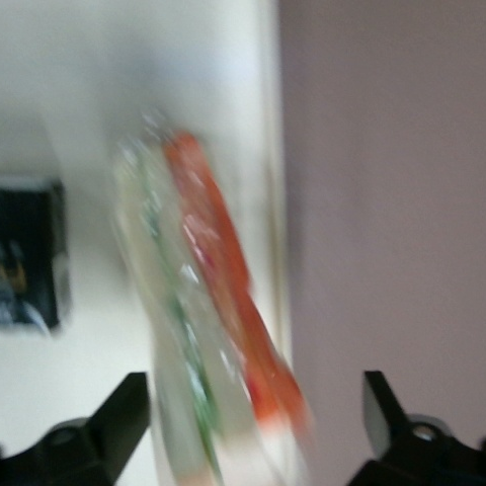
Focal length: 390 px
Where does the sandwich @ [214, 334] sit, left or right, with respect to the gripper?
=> Left.
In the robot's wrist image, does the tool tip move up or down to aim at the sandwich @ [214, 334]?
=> Up.
